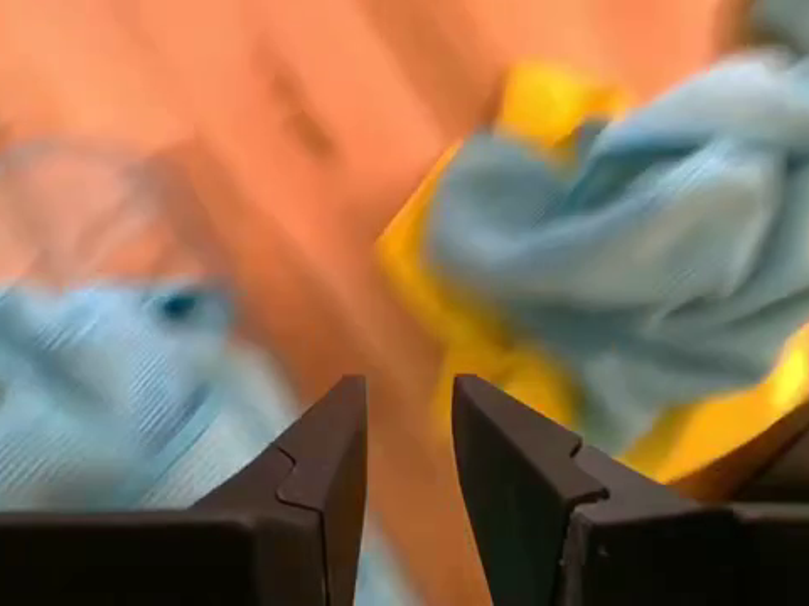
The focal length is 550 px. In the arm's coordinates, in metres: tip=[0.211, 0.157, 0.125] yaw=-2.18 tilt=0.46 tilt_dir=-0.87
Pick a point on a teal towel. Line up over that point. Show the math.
Teal towel: pixel (649, 258)
Spot straight below the gripper: (350, 370)
Error right in the picture: about 0.093 m
Error up in the picture: about 0.041 m
Picture right, in the arm's axes = (cos(yaw), sin(yaw)) = (cos(-2.18), sin(-2.18)) = (-0.572, -0.820)
Picture up, in the arm's axes = (-sin(yaw), cos(yaw)) = (0.820, -0.572)
Move = error right * picture right + error up * picture up = 0.093 * (-0.572, -0.820) + 0.041 * (0.820, -0.572) = (-0.020, -0.100) m
New position = tip + move = (0.211, 0.157) + (-0.020, -0.100) = (0.191, 0.057) m
Distance to move = sqrt((-0.020)^2 + (-0.100)^2) = 0.102 m
Lined up to begin with (within 0.02 m)? 0.102 >= 0.02, so no
